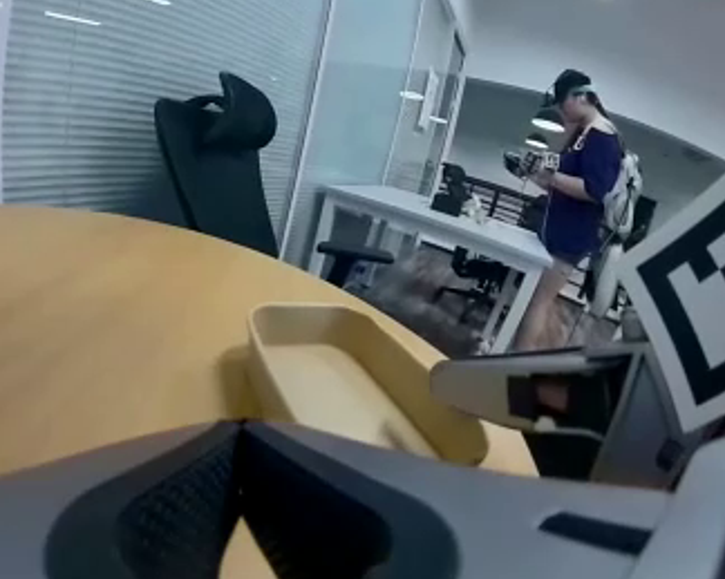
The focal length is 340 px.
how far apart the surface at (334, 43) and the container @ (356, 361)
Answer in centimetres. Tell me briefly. The straight-line distance between the surface at (334, 43) and the container @ (356, 361) is 136 centimetres.
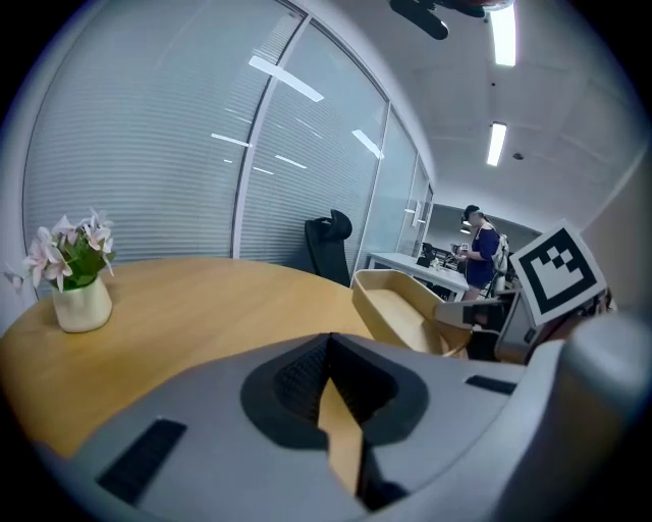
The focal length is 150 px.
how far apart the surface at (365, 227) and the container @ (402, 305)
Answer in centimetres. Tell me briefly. The straight-line distance between the surface at (365, 227) and the container @ (402, 305) is 123 centimetres.
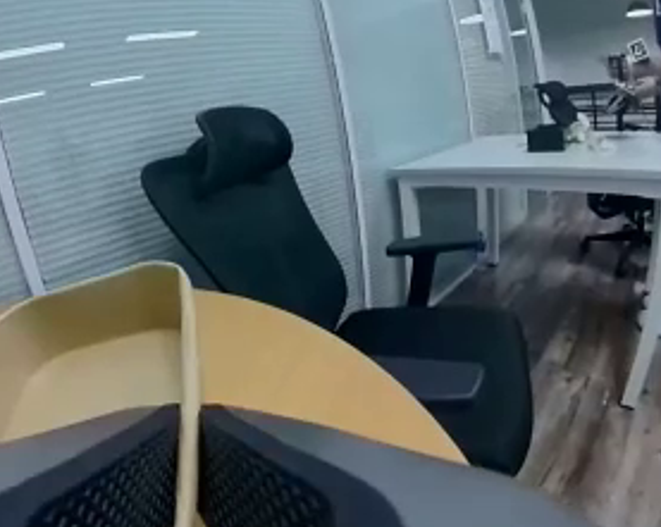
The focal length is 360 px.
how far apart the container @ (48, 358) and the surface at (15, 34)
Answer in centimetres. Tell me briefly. The straight-line distance between the container @ (48, 358) and the surface at (15, 34) is 82 centimetres.
